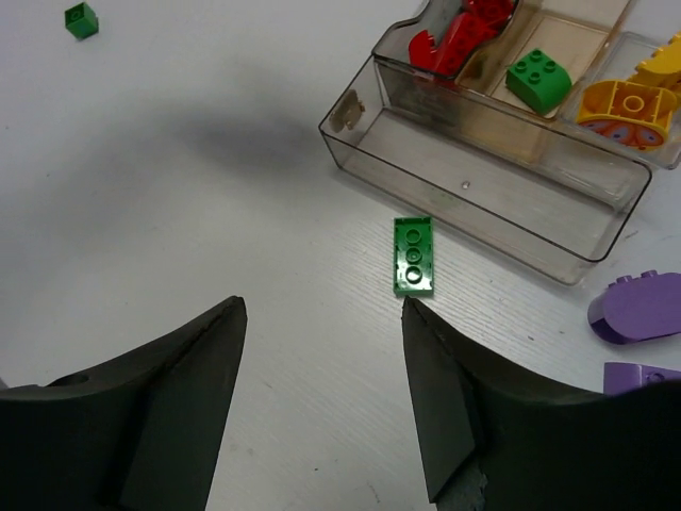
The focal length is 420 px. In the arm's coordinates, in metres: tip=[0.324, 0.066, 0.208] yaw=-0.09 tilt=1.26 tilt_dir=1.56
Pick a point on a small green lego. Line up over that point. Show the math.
Small green lego: pixel (537, 80)
Going straight down, the gripper lands at: (389, 369)
Offset right in the picture ≈ 0.136 m
Offset up in the picture ≈ 0.227 m
Picture right, in the arm's axes = (cos(yaw), sin(yaw)) = (cos(-0.09), sin(-0.09)) = (0.996, -0.090)
Picture up, in the arm's axes = (-sin(yaw), cos(yaw)) = (0.090, 0.996)
Move = offset right · picture right + offset up · picture up = 0.136 · (0.996, -0.090) + 0.227 · (0.090, 0.996) = (0.156, 0.214) m
Goal = tip + move = (0.324, 0.066) + (0.156, 0.214) = (0.480, 0.280) m
Distance to move = √(0.156² + 0.214²) = 0.265 m
Lined up already (within 0.02 m)? 0.265 ≥ 0.02, so no
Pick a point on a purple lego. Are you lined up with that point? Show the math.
Purple lego: pixel (636, 309)
Going straight down, the gripper lands at: (389, 369)
Offset right in the picture ≈ 0.168 m
Offset up in the picture ≈ 0.031 m
Picture right, in the arm's axes = (cos(yaw), sin(yaw)) = (cos(-0.09), sin(-0.09)) = (0.996, -0.090)
Picture up, in the arm's axes = (-sin(yaw), cos(yaw)) = (0.090, 0.996)
Move = offset right · picture right + offset up · picture up = 0.168 · (0.996, -0.090) + 0.031 · (0.090, 0.996) = (0.170, 0.016) m
Goal = tip + move = (0.324, 0.066) + (0.170, 0.016) = (0.494, 0.082) m
Distance to move = √(0.170² + 0.016²) = 0.171 m
Lined up (within 0.02 m)? 0.171 ≥ 0.02, so no
